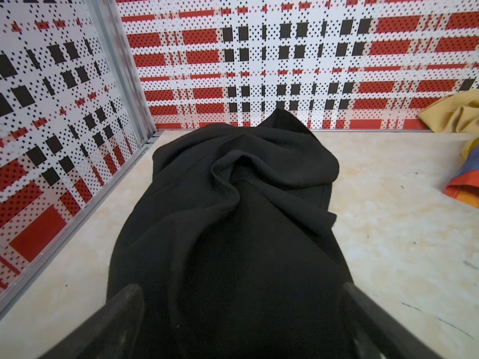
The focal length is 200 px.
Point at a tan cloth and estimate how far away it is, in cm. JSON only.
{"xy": [475, 110], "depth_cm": 39.6}
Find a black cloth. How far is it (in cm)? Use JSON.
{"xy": [228, 250], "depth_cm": 15.8}
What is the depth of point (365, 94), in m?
0.44
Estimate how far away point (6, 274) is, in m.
0.26
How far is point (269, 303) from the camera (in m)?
0.13
